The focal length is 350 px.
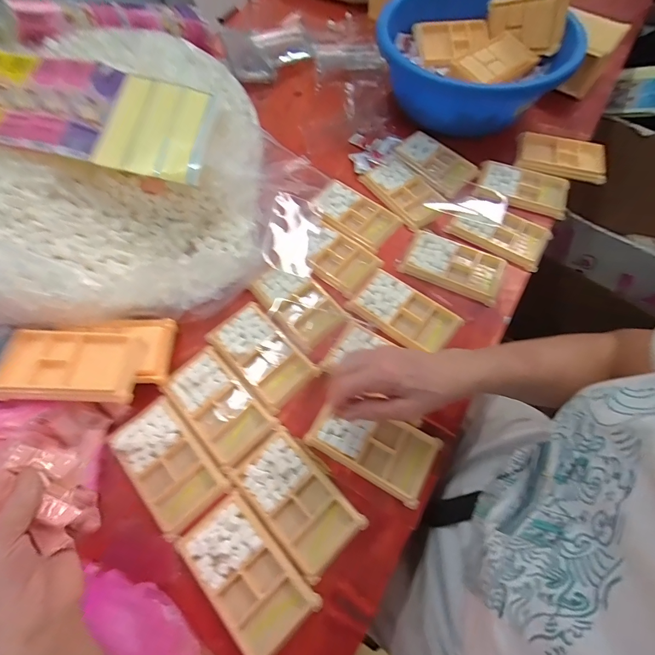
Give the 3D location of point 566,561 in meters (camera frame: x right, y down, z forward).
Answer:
(0.144, 0.141, 0.214)

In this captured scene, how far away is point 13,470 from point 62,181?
38.3cm

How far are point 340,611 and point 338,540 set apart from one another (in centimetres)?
6.0

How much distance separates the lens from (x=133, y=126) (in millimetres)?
489

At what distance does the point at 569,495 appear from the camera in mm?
248

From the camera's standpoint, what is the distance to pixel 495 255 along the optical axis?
1.707 feet

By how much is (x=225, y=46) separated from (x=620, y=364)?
86.8cm

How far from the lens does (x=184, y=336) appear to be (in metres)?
0.472

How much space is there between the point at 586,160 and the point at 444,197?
0.254 metres

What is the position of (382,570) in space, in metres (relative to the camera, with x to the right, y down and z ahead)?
(0.056, 0.250, 0.363)

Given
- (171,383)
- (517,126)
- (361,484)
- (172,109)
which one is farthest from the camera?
(517,126)

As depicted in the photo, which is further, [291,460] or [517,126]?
[517,126]

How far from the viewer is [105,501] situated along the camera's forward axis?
0.391 m

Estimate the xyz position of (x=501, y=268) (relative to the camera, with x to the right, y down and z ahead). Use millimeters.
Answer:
(254, -86, 514)

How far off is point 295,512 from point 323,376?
155mm

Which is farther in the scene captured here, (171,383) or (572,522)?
(171,383)

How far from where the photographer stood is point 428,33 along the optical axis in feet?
2.113

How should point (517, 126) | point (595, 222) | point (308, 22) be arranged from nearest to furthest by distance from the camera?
1. point (517, 126)
2. point (308, 22)
3. point (595, 222)

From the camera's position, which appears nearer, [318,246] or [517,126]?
[318,246]

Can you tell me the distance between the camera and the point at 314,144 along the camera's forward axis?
0.619m

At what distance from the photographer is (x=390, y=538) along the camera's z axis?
374 mm

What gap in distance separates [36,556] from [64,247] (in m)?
0.351

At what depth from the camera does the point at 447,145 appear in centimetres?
60.5
